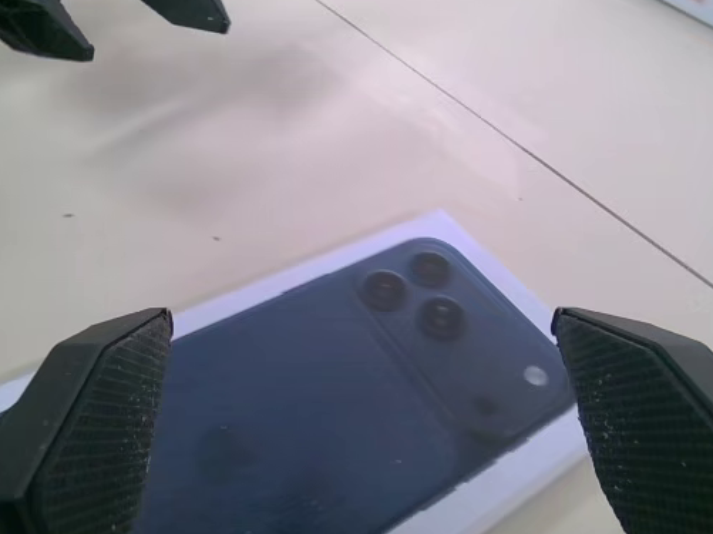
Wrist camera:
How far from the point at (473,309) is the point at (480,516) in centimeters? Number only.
7.1
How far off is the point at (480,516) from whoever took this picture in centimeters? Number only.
14.7
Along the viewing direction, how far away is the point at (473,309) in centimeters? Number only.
19.7
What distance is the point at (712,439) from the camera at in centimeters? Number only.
6.5
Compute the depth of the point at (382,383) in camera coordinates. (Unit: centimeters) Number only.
16.9
